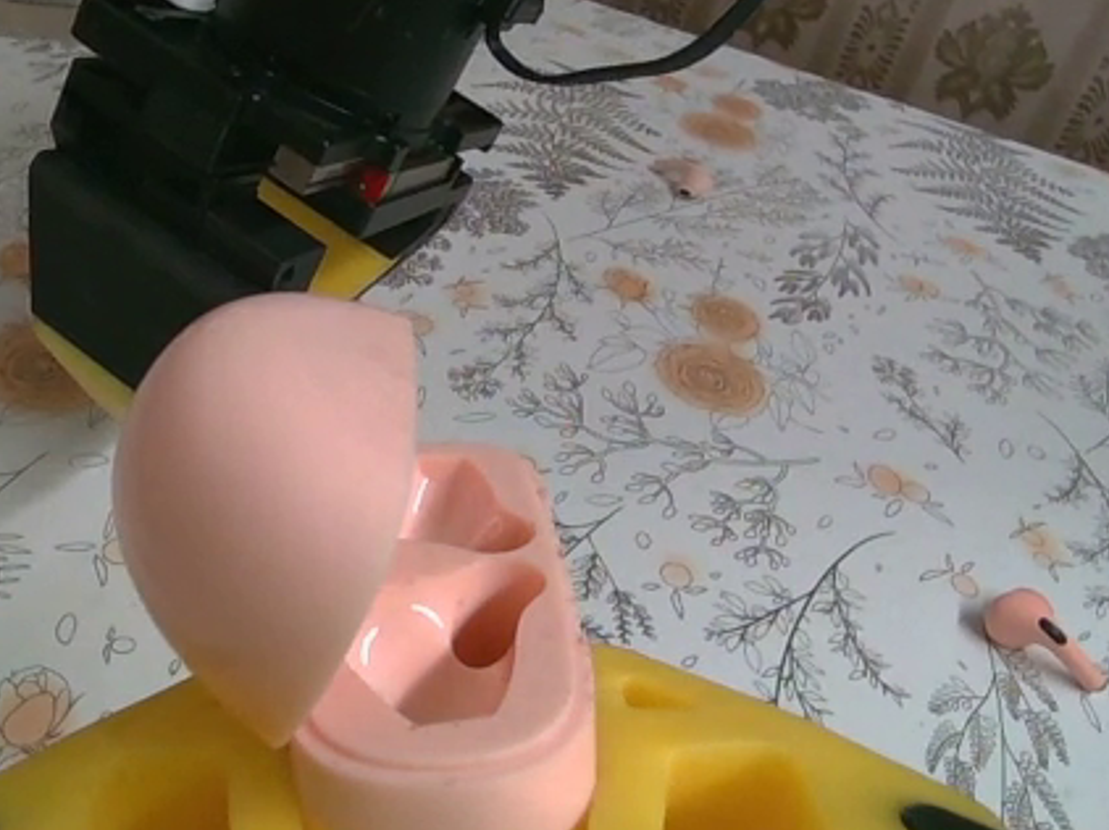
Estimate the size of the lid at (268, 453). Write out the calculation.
True span ≈ 2.8 cm
Edges: (201, 679), (316, 297)
Span in pixels = sqrt((316 - 201)^2 + (679 - 297)^2) = 399 px
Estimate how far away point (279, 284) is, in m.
0.213
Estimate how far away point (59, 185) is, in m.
0.214
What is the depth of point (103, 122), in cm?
21.6
